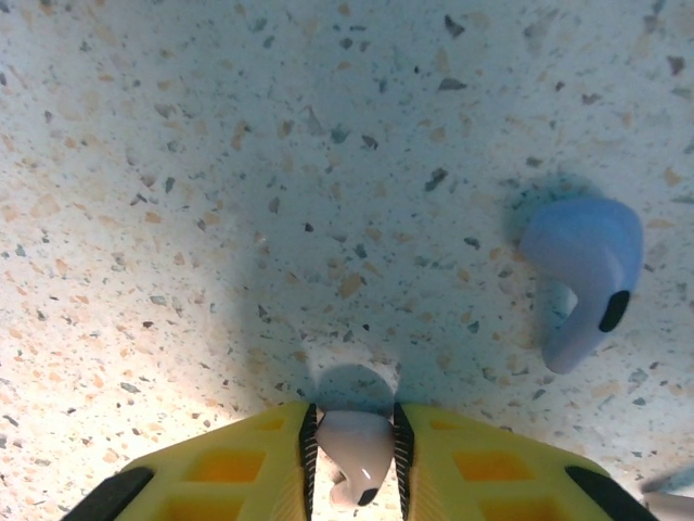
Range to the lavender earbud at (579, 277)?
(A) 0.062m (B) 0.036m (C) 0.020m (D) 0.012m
A
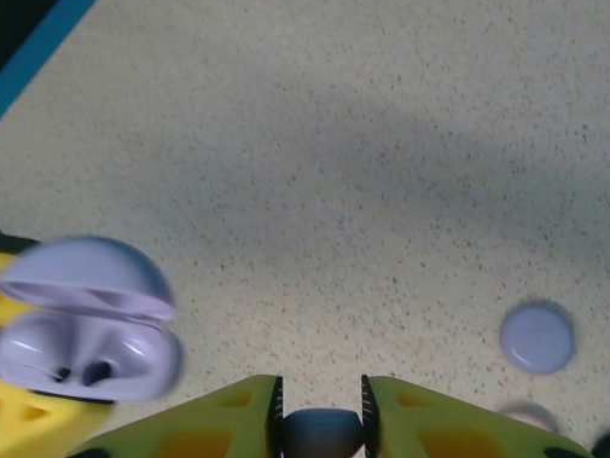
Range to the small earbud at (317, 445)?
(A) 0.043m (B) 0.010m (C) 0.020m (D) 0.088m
D
